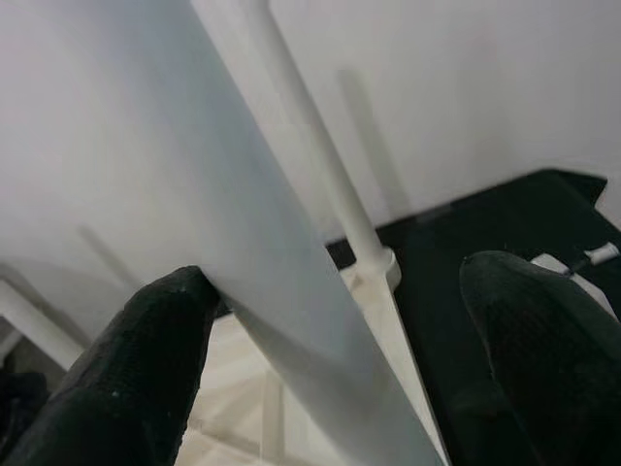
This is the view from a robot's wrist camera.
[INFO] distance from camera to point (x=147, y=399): 63 mm
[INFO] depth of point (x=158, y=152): 76 mm
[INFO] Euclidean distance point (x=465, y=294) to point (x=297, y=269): 44 mm
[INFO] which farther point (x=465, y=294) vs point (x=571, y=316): point (x=465, y=294)
